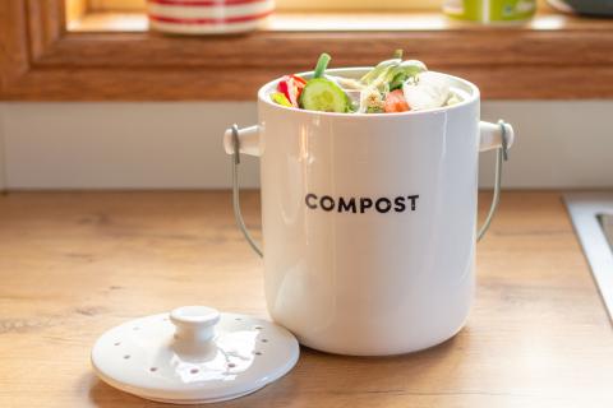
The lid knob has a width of 0.1 feet.
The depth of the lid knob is 4.3 feet.
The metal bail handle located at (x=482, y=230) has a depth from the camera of 4.7 feet.
